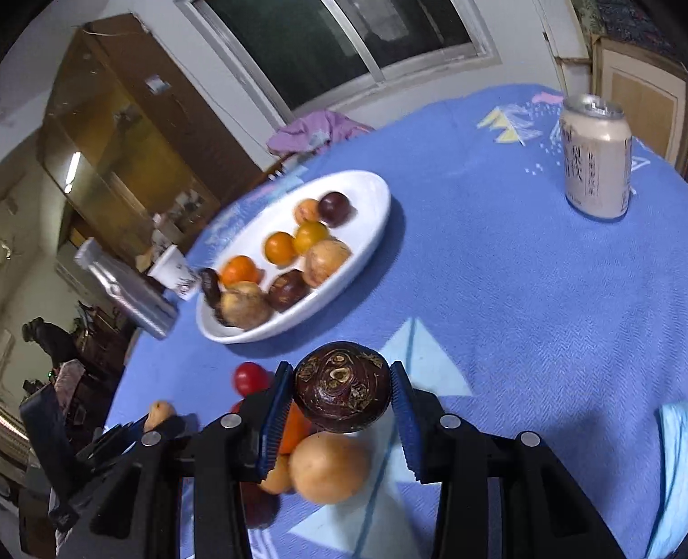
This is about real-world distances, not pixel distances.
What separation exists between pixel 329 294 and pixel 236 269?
0.142 m

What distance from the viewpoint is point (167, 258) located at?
393mm

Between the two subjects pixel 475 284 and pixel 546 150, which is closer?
pixel 475 284

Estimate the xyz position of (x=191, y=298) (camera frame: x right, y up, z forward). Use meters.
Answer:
(-0.267, -0.029, 0.433)

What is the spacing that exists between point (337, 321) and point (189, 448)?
169mm

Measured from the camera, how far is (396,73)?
1056 millimetres

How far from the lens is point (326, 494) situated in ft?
0.379

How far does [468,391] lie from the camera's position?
5.34 inches

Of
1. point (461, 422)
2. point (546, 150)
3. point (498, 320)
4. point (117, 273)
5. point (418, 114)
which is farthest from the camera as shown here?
point (418, 114)

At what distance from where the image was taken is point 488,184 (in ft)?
0.792

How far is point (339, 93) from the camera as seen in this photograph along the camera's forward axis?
1.210 m

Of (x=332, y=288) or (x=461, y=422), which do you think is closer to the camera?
(x=461, y=422)

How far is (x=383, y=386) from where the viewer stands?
102mm

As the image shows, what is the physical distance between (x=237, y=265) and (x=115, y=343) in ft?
11.793

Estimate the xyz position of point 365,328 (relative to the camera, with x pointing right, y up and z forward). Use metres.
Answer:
(0.016, -0.037, 0.204)

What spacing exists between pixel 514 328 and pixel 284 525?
194 millimetres

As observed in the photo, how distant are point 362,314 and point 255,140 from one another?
1457mm

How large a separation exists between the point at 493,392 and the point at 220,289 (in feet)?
0.931

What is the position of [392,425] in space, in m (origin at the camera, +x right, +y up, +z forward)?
(0.029, -0.085, 0.145)

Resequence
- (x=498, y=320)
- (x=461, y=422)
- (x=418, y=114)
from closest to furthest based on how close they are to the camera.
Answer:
1. (x=461, y=422)
2. (x=498, y=320)
3. (x=418, y=114)

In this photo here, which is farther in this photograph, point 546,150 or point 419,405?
point 546,150

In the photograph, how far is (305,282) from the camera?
242mm

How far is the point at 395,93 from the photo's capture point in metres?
1.064
